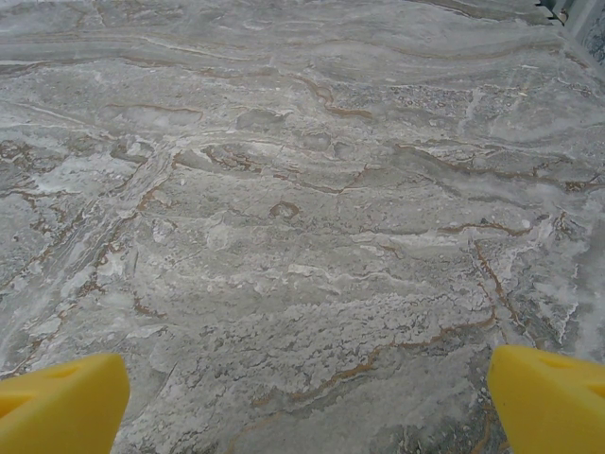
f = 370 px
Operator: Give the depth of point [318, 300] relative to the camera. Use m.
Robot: 0.164 meters
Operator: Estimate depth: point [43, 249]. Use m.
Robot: 0.180 meters
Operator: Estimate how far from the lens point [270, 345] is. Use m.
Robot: 0.152 meters
